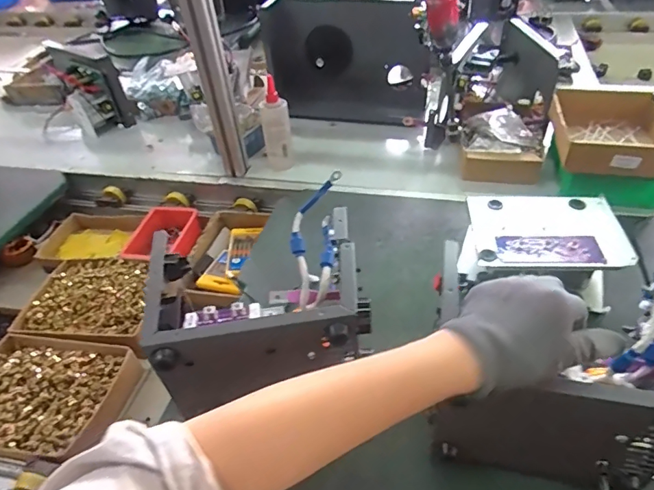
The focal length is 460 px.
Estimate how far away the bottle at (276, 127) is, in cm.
89.2
